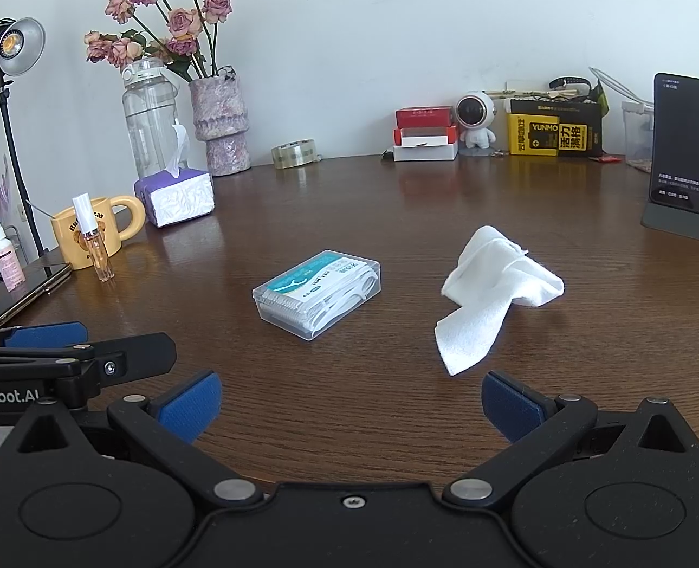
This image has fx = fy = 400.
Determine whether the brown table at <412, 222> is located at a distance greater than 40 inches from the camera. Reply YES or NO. NO.
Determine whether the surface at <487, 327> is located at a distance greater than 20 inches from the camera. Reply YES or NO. NO.
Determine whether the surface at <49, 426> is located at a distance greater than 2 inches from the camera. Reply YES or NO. YES.
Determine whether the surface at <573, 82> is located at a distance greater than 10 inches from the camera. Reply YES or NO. YES.
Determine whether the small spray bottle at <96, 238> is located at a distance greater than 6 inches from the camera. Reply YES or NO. YES.
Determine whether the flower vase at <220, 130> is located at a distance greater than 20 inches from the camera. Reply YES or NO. YES.
